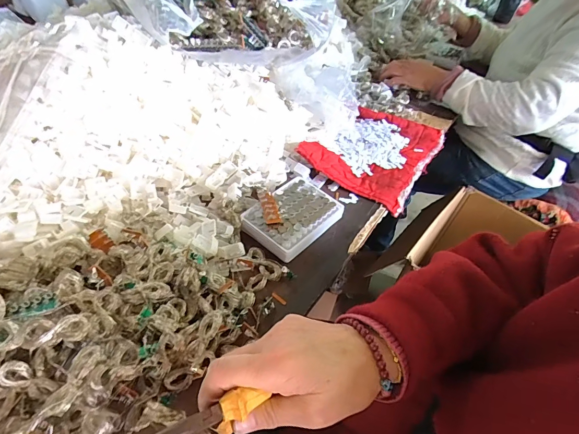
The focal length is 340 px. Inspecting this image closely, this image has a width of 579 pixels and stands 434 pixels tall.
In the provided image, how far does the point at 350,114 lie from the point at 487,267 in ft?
1.35

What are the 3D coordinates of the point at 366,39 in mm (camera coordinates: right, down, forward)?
(244, -563, 1081)

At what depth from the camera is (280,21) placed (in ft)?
2.00

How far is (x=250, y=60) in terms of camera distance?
59.4 centimetres

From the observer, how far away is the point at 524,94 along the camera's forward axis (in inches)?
27.08

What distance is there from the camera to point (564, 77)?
2.143 ft

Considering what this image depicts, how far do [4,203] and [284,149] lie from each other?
0.40 metres

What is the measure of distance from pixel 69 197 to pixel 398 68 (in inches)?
30.14

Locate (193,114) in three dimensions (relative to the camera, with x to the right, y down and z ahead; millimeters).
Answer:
(-155, -165, 549)

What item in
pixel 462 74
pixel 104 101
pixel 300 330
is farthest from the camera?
pixel 462 74

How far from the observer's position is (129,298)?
35.5 cm

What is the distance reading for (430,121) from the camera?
0.78 m

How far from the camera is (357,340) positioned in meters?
0.25

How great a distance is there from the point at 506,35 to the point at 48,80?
44.20 inches

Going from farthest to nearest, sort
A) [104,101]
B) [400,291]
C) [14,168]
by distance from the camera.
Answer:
1. [104,101]
2. [14,168]
3. [400,291]

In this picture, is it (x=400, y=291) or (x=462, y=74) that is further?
(x=462, y=74)

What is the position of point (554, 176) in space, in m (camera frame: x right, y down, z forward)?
(0.694, -0.106, 0.892)

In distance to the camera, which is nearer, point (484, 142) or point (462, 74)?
point (462, 74)

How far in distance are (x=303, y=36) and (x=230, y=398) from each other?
0.62 meters

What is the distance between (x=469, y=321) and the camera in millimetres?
273

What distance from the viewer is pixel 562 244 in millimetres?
292

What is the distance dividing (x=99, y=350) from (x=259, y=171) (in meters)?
0.35

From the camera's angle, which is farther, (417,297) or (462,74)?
(462,74)
